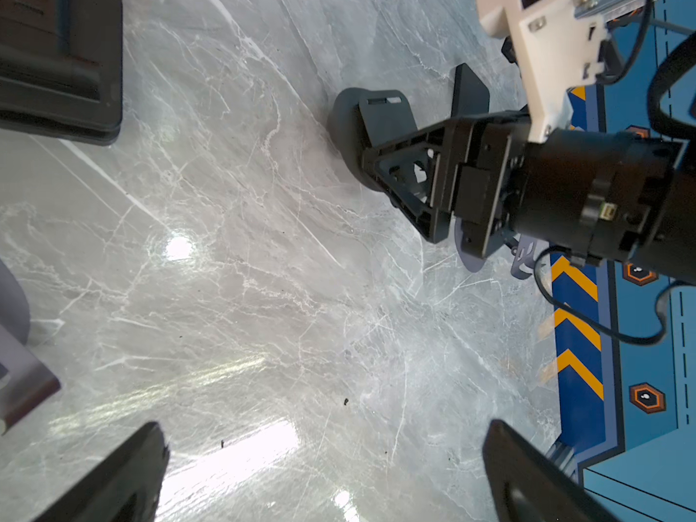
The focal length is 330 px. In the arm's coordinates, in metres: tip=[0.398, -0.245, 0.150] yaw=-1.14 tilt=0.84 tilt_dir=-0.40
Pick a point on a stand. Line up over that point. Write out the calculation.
Stand: at (350, 125)
Going straight down, the gripper lands at: (186, 355)
Offset right in the image ≈ 0.101 m
Offset up in the image ≈ 0.145 m
Image right, in the arm's axes = (cos(yaw), sin(yaw)) = (cos(-1.14), sin(-1.14)) = (0.418, -0.909)
Image up, in the arm's axes = (-sin(yaw), cos(yaw)) = (0.909, 0.418)
Move = offset right × image right + offset up × image up = 0.101 × (0.418, -0.909) + 0.145 × (0.909, 0.418) = (0.174, -0.031) m
Target = tip + move = (0.398, -0.245) + (0.174, -0.031) = (0.572, -0.276) m
Distance to move = √(0.174² + (-0.031)²) = 0.177 m
Already lined up (within 0.02 m)? 0.177 ≥ 0.02, so no
